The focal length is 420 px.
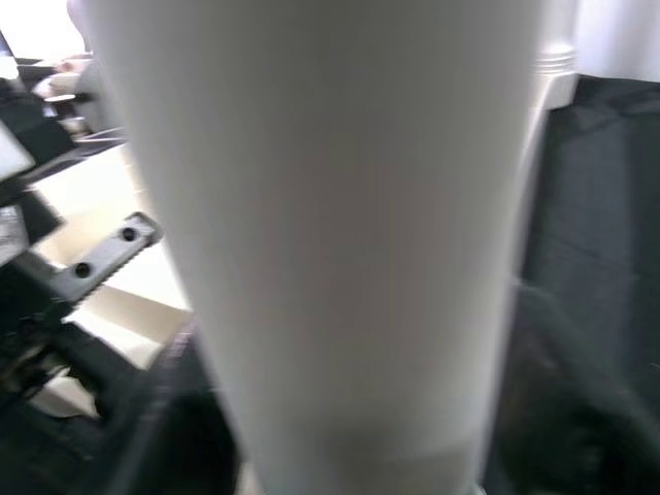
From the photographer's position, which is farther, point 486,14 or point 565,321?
point 565,321

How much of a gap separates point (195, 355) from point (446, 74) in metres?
0.053

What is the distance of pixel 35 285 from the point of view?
135 mm

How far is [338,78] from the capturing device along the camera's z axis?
0.043 m

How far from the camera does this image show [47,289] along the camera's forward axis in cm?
13.6

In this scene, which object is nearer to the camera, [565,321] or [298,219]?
[298,219]

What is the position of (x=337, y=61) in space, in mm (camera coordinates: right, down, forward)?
(1, -18, 42)

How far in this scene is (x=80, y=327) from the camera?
149mm

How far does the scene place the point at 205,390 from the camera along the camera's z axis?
6.1 cm

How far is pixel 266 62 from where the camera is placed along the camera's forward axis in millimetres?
42

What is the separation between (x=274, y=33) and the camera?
41 mm

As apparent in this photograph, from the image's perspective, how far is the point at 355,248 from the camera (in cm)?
5.1

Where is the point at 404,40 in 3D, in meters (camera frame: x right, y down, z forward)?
(0.007, -0.020, 0.041)

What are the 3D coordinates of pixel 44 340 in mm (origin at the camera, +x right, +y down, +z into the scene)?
(-95, 33, 138)

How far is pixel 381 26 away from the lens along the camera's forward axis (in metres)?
0.041

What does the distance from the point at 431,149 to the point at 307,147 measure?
14 mm

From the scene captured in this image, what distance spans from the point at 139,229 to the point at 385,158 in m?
0.123

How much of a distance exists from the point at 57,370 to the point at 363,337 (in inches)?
5.21

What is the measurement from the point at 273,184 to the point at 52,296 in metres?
0.126

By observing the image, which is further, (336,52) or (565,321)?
(565,321)
